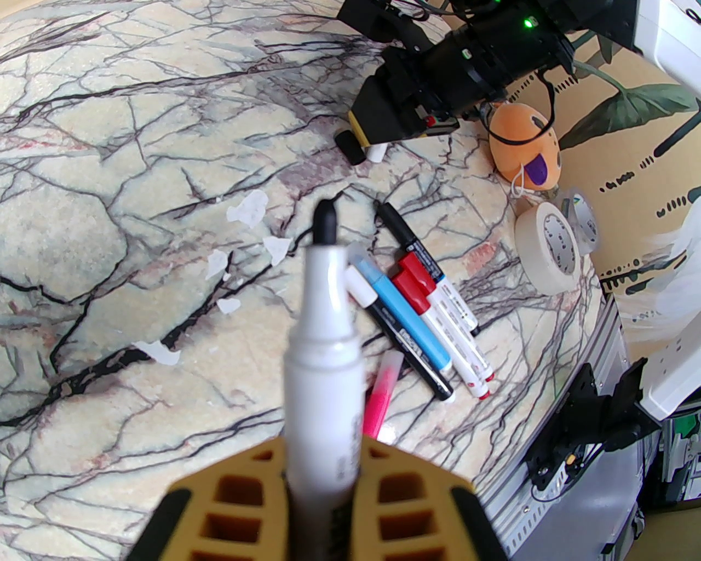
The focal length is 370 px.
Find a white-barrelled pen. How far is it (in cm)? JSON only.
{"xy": [323, 335], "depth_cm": 5.8}
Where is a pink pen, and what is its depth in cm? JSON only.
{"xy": [384, 391], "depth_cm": 25.4}
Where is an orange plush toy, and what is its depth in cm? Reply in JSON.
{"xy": [529, 148], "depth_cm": 34.4}
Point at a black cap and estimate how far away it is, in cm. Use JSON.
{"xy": [349, 146], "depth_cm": 30.9}
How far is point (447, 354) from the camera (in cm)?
28.4
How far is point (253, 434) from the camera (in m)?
0.220
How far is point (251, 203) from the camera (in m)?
0.267
